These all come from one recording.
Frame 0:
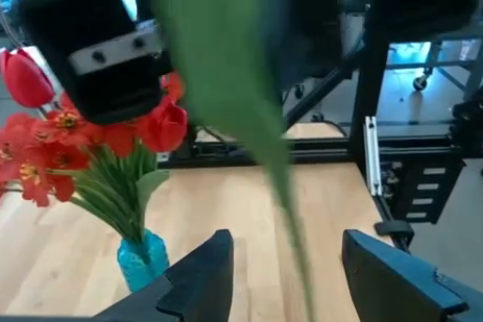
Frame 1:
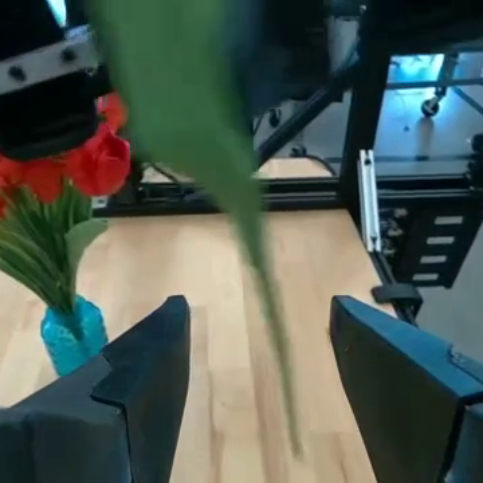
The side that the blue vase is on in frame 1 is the left.
